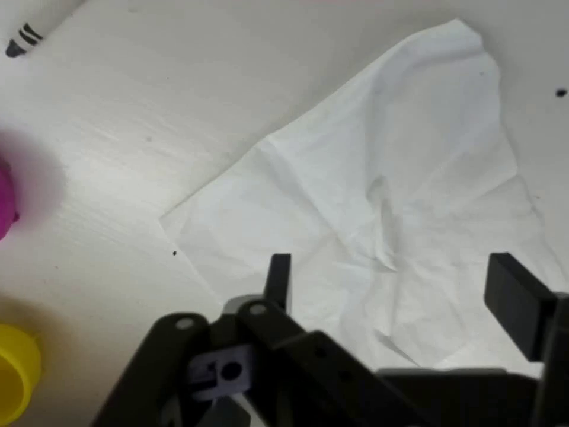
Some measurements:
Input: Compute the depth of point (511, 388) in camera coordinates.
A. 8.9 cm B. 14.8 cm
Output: A. 8.9 cm
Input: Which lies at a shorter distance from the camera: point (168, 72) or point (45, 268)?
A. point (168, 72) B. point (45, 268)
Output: A. point (168, 72)
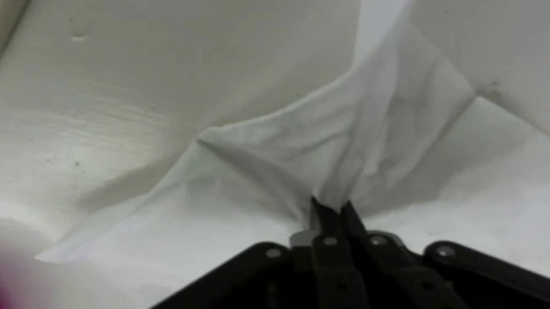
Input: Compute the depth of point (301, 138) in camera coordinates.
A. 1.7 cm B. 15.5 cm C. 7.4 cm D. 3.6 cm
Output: B. 15.5 cm
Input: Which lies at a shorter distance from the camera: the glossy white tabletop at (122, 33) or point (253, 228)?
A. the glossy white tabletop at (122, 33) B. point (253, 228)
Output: A. the glossy white tabletop at (122, 33)
